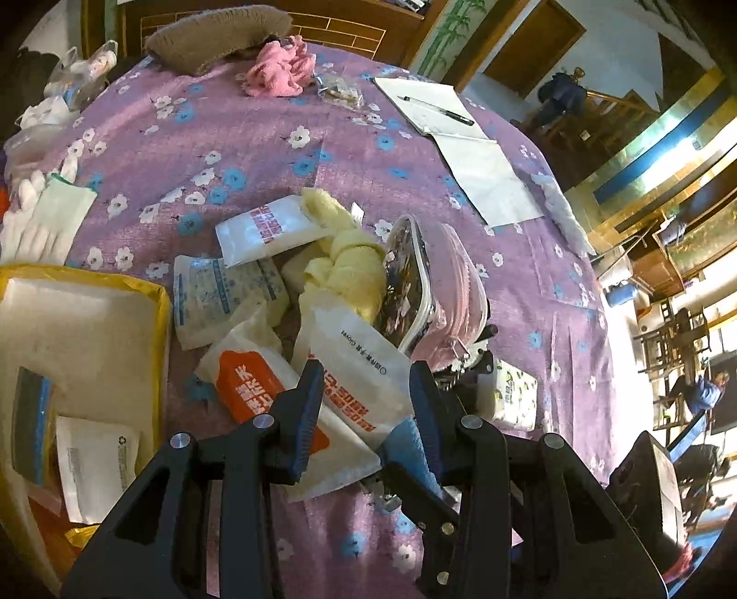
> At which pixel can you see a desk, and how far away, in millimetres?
(276, 152), 244 millimeters
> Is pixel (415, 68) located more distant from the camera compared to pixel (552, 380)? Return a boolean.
true
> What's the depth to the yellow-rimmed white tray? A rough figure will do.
approximately 133 millimeters
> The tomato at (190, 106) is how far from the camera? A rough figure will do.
not found
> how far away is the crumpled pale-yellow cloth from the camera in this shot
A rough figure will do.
approximately 163 millimeters
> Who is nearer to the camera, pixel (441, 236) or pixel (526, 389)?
pixel (441, 236)
